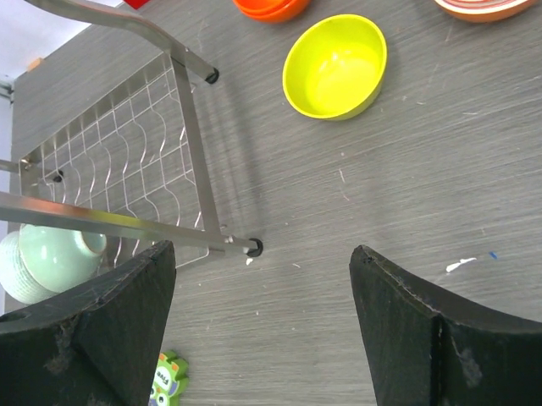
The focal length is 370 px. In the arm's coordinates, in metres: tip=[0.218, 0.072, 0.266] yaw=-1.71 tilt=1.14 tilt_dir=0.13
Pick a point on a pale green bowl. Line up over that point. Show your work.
Pale green bowl: at (50, 258)
Going straight down, the gripper lands at: (393, 269)
Offset right in the picture ≈ -0.388 m
Offset up in the picture ≈ 0.016 m
Picture right, in the arm's axes = (cos(yaw), sin(yaw)) = (cos(-1.71), sin(-1.71)) = (-0.139, -0.990)
Picture up, in the arm's axes = (-sin(yaw), cos(yaw)) = (0.990, -0.139)
Move = offset right × picture right + offset up × picture up = -0.388 × (-0.139, -0.990) + 0.016 × (0.990, -0.139) = (0.070, 0.382) m
Goal = tip + move = (0.218, 0.072) + (0.070, 0.382) = (0.288, 0.454) m
Distance to move = √(0.070² + 0.382²) = 0.388 m
Lined up already (within 0.02 m)? 0.388 ≥ 0.02, so no
